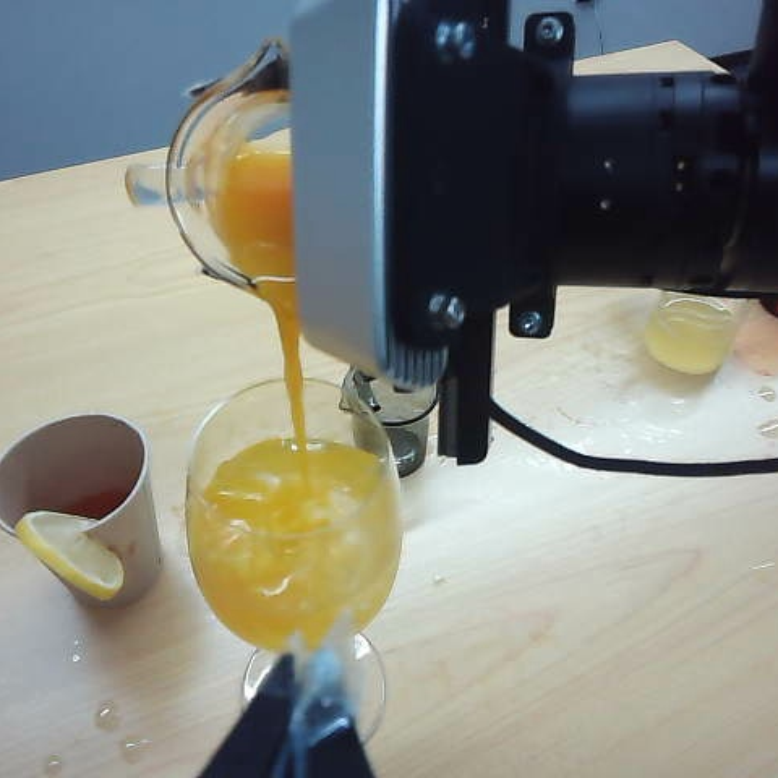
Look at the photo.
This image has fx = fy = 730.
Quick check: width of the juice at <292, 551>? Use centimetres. 7.2 cm
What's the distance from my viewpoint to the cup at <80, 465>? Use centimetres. 40.1 cm
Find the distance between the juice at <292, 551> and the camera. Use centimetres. 22.8 cm
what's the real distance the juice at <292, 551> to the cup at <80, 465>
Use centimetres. 21.9 cm
